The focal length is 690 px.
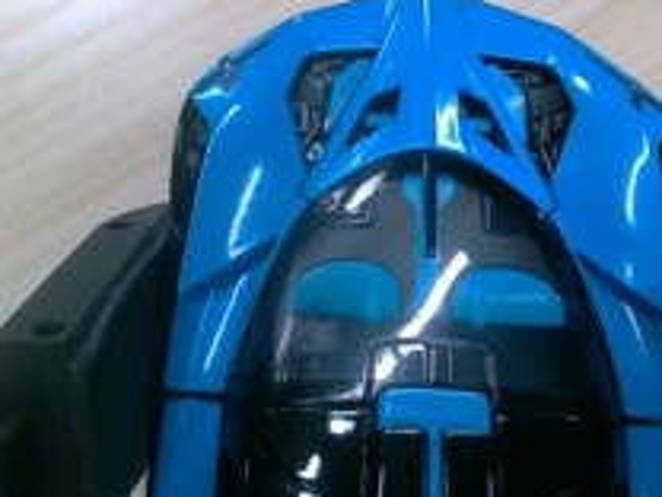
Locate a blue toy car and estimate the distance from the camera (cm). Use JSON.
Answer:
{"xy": [428, 301], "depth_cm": 7.6}

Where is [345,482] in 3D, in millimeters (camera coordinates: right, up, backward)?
(1, -24, -71)

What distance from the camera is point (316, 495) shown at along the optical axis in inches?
2.83

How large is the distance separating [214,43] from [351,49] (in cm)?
8.0

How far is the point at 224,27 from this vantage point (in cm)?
15.8

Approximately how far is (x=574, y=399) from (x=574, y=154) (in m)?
0.03

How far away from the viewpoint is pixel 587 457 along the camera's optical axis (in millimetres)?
72

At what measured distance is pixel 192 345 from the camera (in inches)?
3.00

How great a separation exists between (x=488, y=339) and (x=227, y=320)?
2.8 centimetres

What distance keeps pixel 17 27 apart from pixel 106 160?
42 millimetres

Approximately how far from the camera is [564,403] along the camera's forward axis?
0.240 feet

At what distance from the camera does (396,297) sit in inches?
3.00

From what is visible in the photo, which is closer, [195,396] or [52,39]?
[195,396]

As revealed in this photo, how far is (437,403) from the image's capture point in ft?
0.24

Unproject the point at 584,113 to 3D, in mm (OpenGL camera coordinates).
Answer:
(30, 16, -82)

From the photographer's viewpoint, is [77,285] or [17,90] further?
[17,90]

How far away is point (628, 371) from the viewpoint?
74 mm
